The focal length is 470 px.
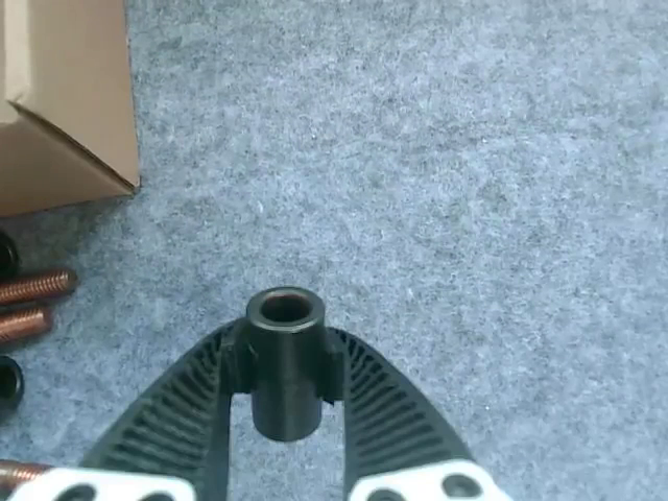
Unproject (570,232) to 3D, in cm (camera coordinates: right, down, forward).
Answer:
(8.4, -0.7, 17.4)

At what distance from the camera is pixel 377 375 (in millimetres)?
104

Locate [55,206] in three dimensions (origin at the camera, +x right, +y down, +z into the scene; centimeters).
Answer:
(-11.2, -1.7, 18.5)

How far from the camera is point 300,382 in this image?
0.113m

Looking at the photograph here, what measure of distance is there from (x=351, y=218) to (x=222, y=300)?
0.188ft

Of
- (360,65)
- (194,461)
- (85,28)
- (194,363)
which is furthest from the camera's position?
(360,65)

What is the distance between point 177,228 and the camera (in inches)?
7.24

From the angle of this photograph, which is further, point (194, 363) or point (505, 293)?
point (505, 293)

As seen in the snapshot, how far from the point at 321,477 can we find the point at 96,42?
17.1cm

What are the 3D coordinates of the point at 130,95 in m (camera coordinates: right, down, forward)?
(-0.087, -0.064, 0.195)

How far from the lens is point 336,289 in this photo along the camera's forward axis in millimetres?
175

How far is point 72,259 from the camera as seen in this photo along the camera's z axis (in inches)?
7.26

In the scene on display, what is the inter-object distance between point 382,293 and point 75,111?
0.116 metres

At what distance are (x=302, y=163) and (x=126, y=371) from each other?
102 mm

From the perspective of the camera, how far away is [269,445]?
0.539ft

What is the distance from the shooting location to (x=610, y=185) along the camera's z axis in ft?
0.579

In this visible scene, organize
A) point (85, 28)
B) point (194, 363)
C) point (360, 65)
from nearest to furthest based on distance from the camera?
point (194, 363), point (85, 28), point (360, 65)

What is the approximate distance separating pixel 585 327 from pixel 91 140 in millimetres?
178

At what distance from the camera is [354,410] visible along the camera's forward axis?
0.094 meters

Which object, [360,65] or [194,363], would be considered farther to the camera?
[360,65]

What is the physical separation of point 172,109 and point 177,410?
14.2 cm

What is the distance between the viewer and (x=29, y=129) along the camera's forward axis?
127mm

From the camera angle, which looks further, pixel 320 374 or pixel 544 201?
pixel 544 201
